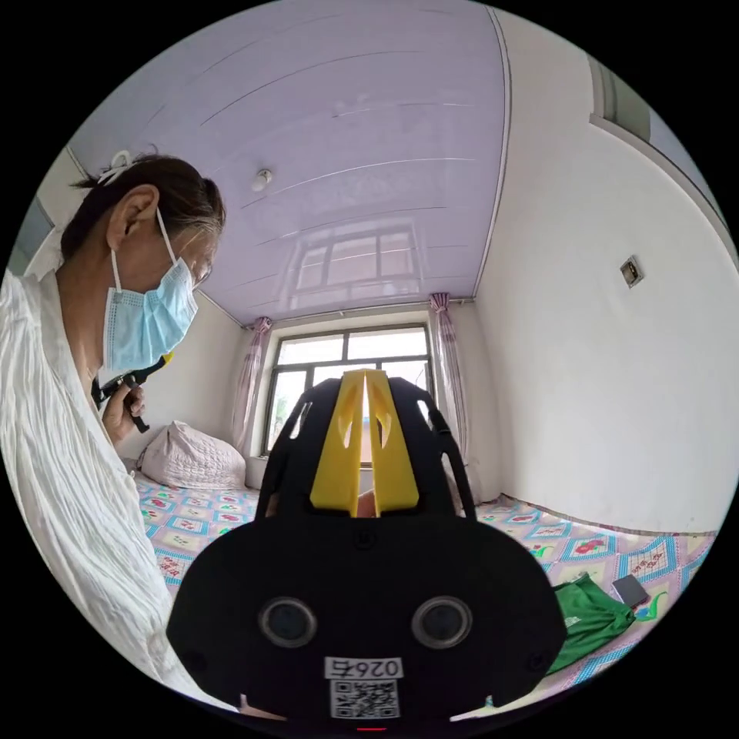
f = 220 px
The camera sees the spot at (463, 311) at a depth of 2.624 metres.
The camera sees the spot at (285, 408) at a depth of 2.953 metres.
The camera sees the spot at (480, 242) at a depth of 1.828 metres.
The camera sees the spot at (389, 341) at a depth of 3.044 metres.
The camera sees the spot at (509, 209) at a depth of 1.231 metres.
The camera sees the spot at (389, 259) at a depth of 2.203 metres.
